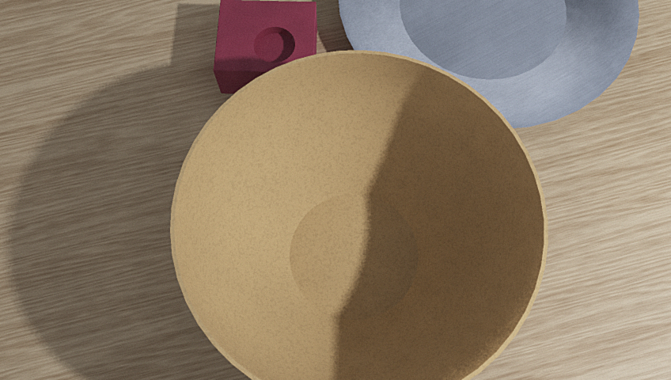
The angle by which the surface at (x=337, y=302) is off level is 0°.
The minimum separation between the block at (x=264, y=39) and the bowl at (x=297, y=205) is 39 millimetres.
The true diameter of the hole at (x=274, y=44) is 29 millimetres.
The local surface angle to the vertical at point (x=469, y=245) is 45°.
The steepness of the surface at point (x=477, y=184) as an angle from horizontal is 59°.
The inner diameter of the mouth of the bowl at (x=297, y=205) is 196 millimetres.
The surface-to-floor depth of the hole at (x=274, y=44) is 8 millimetres.
